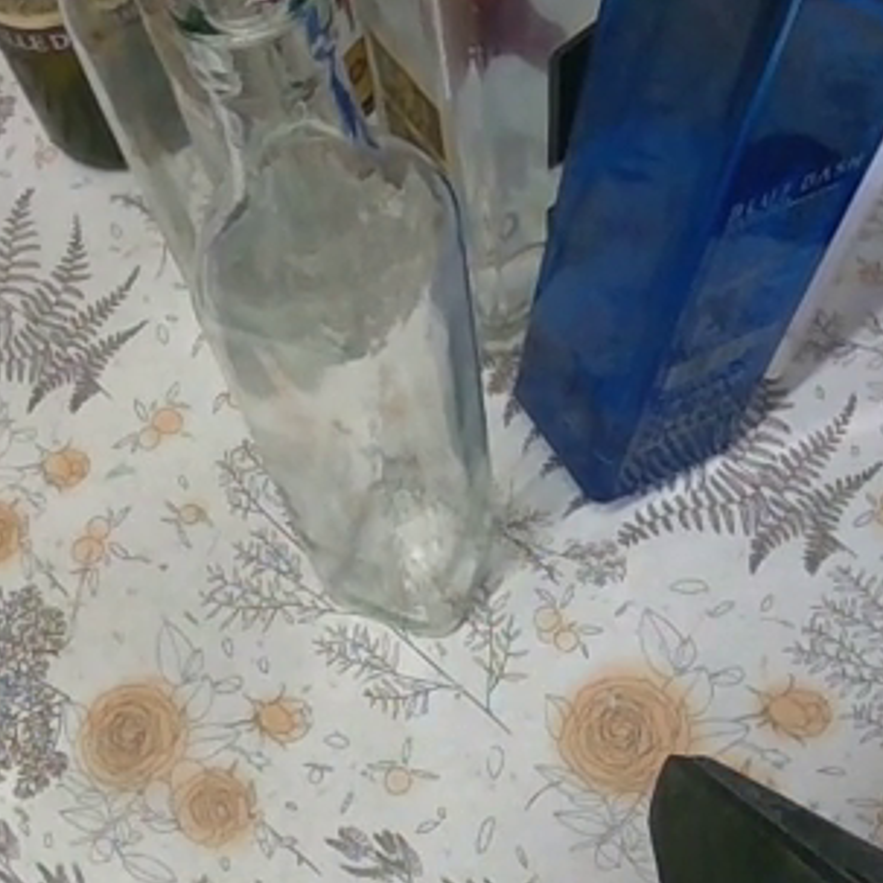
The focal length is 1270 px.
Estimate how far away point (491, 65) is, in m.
0.346
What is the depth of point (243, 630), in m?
0.462
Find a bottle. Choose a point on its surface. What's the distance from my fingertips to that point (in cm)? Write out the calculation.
Where the fingertips would meet: pixel (302, 785), depth ≈ 14.9 cm
Bottle: pixel (336, 263), depth ≈ 27.9 cm
Ahead = object depth − fingertip depth = 27.9 − 14.9 = 13.0 cm
Right of the fingertips ≈ 0.7 cm
Down from the fingertips ≈ -9.9 cm
Total distance = √(ahead² + right² + down²) = √(13.0² + 0.7² + (-9.9)²) = 16.4 cm
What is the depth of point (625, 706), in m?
0.425
